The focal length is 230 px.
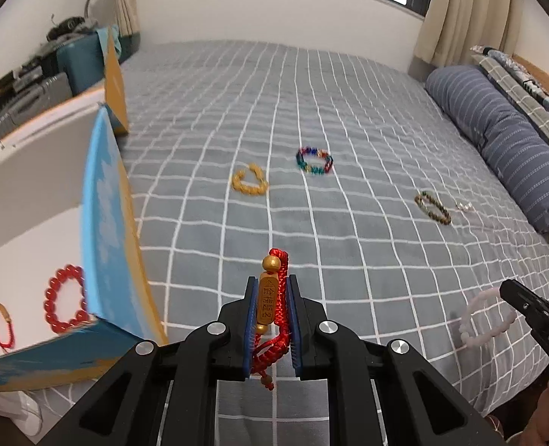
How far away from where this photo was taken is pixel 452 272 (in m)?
0.237

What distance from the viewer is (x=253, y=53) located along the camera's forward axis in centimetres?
77.6

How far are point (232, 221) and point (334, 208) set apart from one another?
120 mm

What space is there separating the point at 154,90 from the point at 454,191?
79.9 cm

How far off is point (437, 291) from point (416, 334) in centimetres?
6.8

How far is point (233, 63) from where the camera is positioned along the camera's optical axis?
719 millimetres

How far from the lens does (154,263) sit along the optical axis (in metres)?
0.204

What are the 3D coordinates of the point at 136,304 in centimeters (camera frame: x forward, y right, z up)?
(12.6, -9.0, -5.3)

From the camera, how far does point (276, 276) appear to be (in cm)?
10.2

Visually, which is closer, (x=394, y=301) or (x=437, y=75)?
(x=394, y=301)

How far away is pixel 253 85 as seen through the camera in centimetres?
59.0

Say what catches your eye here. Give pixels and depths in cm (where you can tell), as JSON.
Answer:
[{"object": "multicoloured bracelet", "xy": [314, 161]}, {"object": "red bead bracelet", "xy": [64, 299]}, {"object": "yellow bead bracelet", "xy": [250, 180]}, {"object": "open white box", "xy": [26, 223]}, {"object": "thin red cord bracelet", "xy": [2, 324]}, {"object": "gold charm", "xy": [270, 303], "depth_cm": 10.0}]

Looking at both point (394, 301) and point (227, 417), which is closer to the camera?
point (227, 417)

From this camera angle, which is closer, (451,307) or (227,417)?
(227,417)

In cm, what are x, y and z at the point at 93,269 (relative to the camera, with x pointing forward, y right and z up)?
(8.0, -8.1, -2.0)

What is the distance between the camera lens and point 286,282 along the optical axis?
10.7 centimetres

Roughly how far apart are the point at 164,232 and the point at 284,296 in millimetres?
174

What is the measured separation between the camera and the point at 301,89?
23.47 inches
